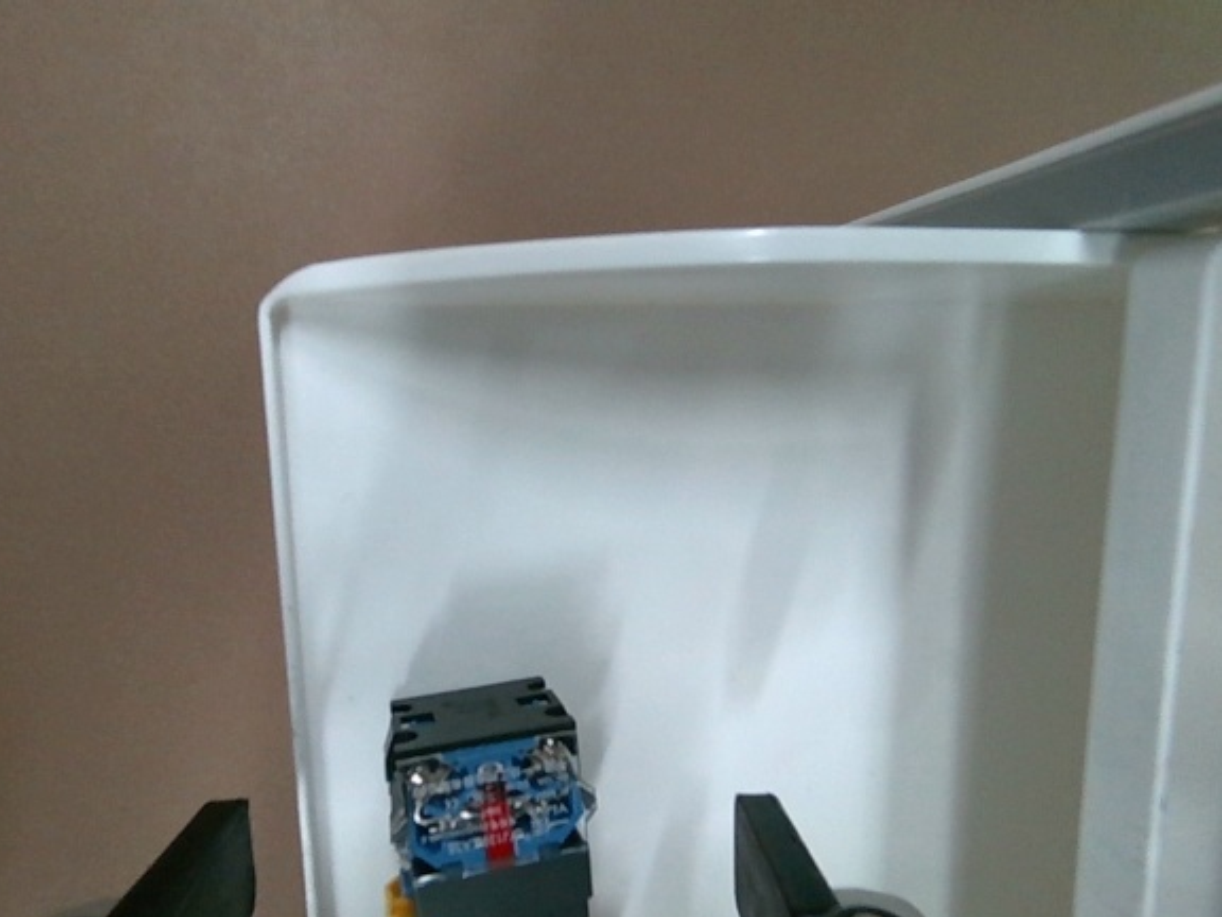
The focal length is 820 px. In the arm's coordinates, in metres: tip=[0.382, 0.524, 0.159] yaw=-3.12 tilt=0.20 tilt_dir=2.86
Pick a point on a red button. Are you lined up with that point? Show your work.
Red button: pixel (495, 833)
Going straight down, the gripper lands at: (494, 811)
Gap right in the image ≈ -0.003 m
Gap up in the image ≈ 0.010 m (measured parallel to the ground, though from here the point appears below the landing spot)
Image right, in the arm's axes = (cos(yaw), sin(yaw)) = (cos(-3.12), sin(-3.12)) = (-1.000, -0.022)
Image up, in the arm's axes = (-sin(yaw), cos(yaw)) = (0.022, -1.000)
Move = gap right × image right + gap up × image up = -0.003 × (-1.000, -0.022) + 0.010 × (0.022, -1.000) = (0.003, -0.010) m
New position = tip + move = (0.382, 0.524) + (0.003, -0.010) = (0.385, 0.514) m
Length of the move = √(0.003² + (-0.010)²) = 0.010 m
Lined up (within 0.02 m)? 0.010 < 0.02, so yes
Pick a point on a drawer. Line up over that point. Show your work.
Drawer: pixel (713, 533)
Going straight down, the gripper lands at: (494, 811)
Gap right in the image ≈ 0.048 m
Gap up in the image ≈ 0.053 m
Image right, in the arm's axes = (cos(yaw), sin(yaw)) = (cos(-3.12), sin(-3.12)) = (-1.000, -0.022)
Image up, in the arm's axes = (-sin(yaw), cos(yaw)) = (0.022, -1.000)
Move = gap right × image right + gap up × image up = 0.048 × (-1.000, -0.022) + 0.053 × (0.022, -1.000) = (-0.047, -0.054) m
New position = tip + move = (0.382, 0.524) + (-0.047, -0.054) = (0.335, 0.470) m
Length of the move = √((-0.047)² + (-0.054)²) = 0.072 m
Already lined up (within 0.02 m)? 0.072 ≥ 0.02, so no
